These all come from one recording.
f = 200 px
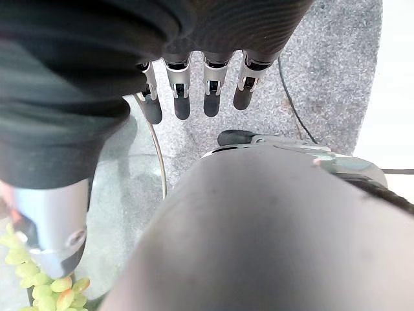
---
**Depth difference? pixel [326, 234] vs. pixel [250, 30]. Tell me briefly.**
The extra depth of pixel [326, 234] over pixel [250, 30] is 3.1 centimetres.

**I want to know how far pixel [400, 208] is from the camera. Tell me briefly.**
The distance from the camera to pixel [400, 208] is 10.1 centimetres.

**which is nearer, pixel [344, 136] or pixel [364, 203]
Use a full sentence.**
Between pixel [344, 136] and pixel [364, 203], the one that comes first in depth is pixel [364, 203].

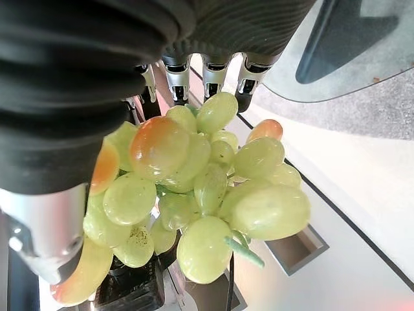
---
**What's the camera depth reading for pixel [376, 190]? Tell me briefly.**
Pixel [376, 190] appears at a camera distance of 94.3 centimetres.

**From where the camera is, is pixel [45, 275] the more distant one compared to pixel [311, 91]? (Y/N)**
N

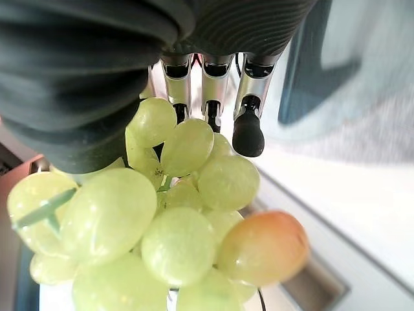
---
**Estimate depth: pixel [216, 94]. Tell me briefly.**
The scene depth at pixel [216, 94] is 15.6 centimetres.

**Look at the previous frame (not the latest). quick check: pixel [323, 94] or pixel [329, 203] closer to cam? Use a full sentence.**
Of pixel [323, 94] and pixel [329, 203], the lower depth value goes to pixel [323, 94].

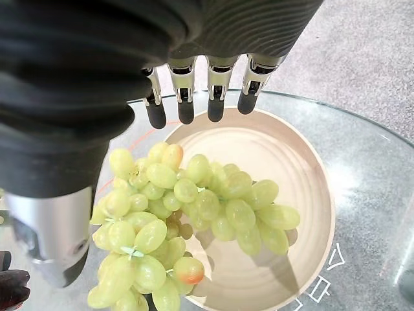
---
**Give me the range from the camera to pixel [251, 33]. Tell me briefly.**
In camera coordinates, pixel [251, 33] has a depth of 7.1 centimetres.

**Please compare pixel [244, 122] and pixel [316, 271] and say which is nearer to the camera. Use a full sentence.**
Of pixel [244, 122] and pixel [316, 271], nearest the camera position is pixel [316, 271].

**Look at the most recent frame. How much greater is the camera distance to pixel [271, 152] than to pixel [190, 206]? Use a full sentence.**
Compared with pixel [190, 206], pixel [271, 152] is farther from the lens by 4.5 centimetres.

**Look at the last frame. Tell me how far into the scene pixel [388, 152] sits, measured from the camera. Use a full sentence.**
Seen from the camera, pixel [388, 152] lies at a depth of 18.9 centimetres.

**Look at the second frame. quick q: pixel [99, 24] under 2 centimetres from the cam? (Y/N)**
N

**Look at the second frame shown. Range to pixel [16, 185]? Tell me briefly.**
The distance between the lens and pixel [16, 185] is 4.6 centimetres.

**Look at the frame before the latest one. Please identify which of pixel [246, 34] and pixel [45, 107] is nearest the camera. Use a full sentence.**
The nearer to the camera, of pixel [246, 34] and pixel [45, 107], is pixel [45, 107].

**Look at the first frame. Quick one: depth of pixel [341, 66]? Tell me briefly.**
The image puts pixel [341, 66] at a depth of 56.5 centimetres.

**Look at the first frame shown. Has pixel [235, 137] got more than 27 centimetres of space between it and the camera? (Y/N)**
Y

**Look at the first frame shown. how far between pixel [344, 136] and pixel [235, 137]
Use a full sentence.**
The vector from pixel [344, 136] to pixel [235, 137] has a length of 30.5 centimetres.

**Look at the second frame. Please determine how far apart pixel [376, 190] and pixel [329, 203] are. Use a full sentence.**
Pixel [329, 203] lies at a distance from pixel [376, 190] of about 32.7 centimetres.

